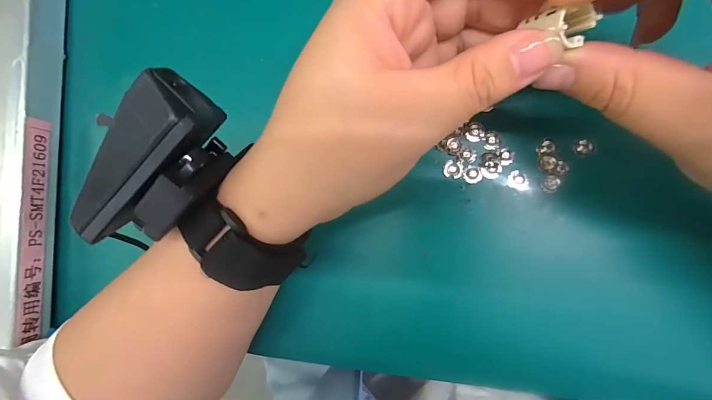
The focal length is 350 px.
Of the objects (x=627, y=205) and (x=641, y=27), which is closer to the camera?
(x=641, y=27)

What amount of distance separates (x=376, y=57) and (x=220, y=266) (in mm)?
98

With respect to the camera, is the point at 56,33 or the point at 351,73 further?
the point at 56,33

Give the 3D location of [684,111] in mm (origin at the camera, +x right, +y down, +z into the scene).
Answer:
(95, -26, 104)

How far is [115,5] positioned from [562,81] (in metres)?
0.305

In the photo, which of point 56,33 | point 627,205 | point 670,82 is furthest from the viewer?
point 56,33

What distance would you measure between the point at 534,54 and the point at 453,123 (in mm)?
33

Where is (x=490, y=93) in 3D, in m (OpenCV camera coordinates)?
(0.045, -0.036, 0.118)

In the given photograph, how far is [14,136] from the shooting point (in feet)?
0.720

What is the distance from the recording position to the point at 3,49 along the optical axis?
0.224 metres

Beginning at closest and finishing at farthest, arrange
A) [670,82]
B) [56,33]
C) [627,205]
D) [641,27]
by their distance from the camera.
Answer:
1. [670,82]
2. [641,27]
3. [627,205]
4. [56,33]

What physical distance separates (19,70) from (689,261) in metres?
0.420

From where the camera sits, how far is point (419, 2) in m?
0.114

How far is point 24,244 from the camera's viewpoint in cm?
22.1

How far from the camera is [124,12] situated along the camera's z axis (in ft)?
0.848

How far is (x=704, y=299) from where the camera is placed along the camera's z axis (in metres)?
0.192

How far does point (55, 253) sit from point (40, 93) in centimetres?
11.2

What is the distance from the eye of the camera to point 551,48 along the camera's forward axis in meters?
0.111

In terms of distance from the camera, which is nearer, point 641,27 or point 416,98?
point 416,98

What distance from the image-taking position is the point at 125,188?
124mm

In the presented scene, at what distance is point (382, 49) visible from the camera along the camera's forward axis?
0.372 feet

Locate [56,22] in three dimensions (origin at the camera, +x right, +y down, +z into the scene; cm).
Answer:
(-21.3, -12.6, 24.0)

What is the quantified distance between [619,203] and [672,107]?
0.410ft
